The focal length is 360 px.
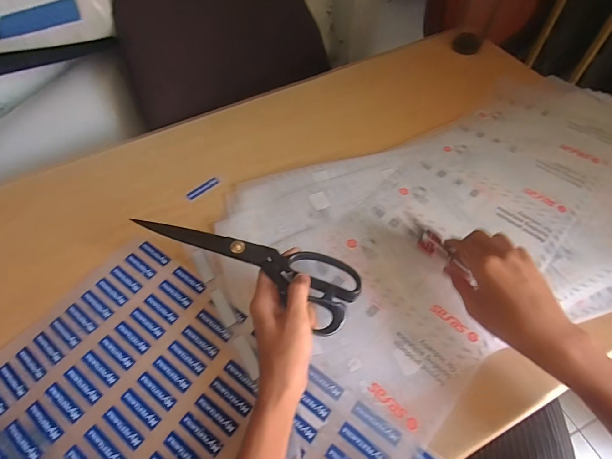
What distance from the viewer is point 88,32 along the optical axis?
550mm

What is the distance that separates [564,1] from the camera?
70.4 centimetres

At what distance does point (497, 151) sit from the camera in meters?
0.518

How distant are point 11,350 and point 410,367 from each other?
433 millimetres

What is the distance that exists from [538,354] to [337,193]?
0.937 feet

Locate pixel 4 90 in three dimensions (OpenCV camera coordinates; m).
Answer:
(-0.593, -0.274, 0.703)

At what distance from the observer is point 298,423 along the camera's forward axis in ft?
1.141

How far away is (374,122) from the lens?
0.615 metres

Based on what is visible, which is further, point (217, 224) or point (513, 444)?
point (513, 444)

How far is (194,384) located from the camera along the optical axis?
372mm

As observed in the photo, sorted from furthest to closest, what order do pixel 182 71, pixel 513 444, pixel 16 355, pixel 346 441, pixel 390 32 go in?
pixel 390 32 → pixel 182 71 → pixel 513 444 → pixel 16 355 → pixel 346 441

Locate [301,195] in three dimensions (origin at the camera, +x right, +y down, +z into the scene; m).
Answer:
(-0.007, -0.046, 0.488)

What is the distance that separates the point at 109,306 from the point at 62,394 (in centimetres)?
9.7

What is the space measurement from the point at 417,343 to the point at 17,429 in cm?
40.6

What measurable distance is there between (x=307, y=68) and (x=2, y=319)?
25.59 inches

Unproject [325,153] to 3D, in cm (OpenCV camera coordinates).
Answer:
(3.2, -12.6, 59.6)

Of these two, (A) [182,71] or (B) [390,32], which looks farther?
(B) [390,32]

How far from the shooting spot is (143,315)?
41.7 cm

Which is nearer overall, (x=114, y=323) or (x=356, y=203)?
(x=114, y=323)

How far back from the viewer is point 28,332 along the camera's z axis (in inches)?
15.91

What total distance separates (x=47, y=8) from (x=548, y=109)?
76.9 centimetres

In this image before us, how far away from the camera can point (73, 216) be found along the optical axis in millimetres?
503

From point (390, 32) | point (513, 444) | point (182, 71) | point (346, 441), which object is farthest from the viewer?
point (390, 32)
